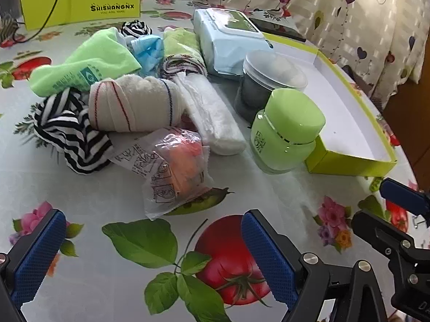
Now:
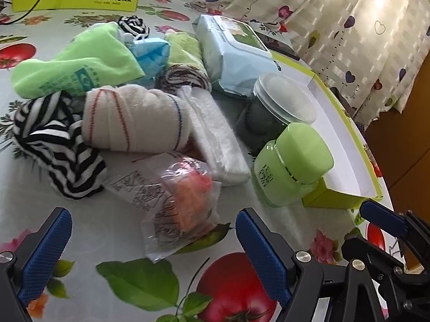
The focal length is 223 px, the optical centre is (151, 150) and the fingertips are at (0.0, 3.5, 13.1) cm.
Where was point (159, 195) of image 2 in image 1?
[153, 161]
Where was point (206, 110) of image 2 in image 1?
[199, 90]
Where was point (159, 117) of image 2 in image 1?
[151, 98]
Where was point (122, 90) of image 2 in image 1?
[119, 79]
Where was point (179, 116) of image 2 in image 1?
[169, 95]
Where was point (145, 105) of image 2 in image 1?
[138, 89]
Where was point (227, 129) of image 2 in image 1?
[221, 104]
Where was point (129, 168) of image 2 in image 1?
[131, 143]
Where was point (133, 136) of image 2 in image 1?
[131, 116]
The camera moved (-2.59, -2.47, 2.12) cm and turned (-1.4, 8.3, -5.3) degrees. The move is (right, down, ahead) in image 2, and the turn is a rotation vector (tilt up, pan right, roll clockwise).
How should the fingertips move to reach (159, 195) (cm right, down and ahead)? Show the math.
Same point in image 1: (153, 161)
Lens distortion: small
Without the rotation = (153, 161) rotated by (1.4, -8.3, 5.3) degrees = (120, 154)
Disparity in y = 154 - 195 = -41 px
Pixels from centre = 154 - 150 = 4 px
Depth = (focal length × move down - pixels from centre × move ahead) / disparity = (223 × (-2.47) - 4 × 2.12) / (-41) = (-550.81 - 8.48) / (-41) = -559.29 / (-41) = 13.6 cm
Right of the camera = (x - centre x) × depth / focal length = (159 - 151) × 13.6 / 223 = 0.5 cm
Down from the camera = (y - centre y) × depth / focal length = (195 - 150) × 13.6 / 223 = 2.7 cm
Offset = (right, down, depth) - fingertips = (0.5, 2.7, 13.6) - (0.0, 3.5, 13.1) = (0.5, -0.8, 0.5) cm
Between the fingers? maybe
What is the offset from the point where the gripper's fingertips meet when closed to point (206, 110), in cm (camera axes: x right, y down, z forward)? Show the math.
Same point in image 1: (199, 90)
Lens distortion: small
Without the rotation = (199, 90) rotated by (1.4, -8.3, 5.3) degrees = (172, 89)
Disparity in x = 172 - 206 = -34 px
Pixels from centre = 172 - 151 = 21 px
Depth = (focal length × move right - pixels from centre × move ahead) / disparity = (223 × (-2.59) - 21 × 2.12) / (-34) = (-577.57 - 44.52) / (-34) = -622.09 / (-34) = 18.3 cm
Right of the camera ≈ 4.7 cm
Down from the camera ≈ -3.4 cm
Offset = (right, down, depth) - fingertips = (4.7, -3.4, 18.3) - (0.0, 3.5, 13.1) = (4.7, -6.9, 5.2) cm
Between the fingers? no
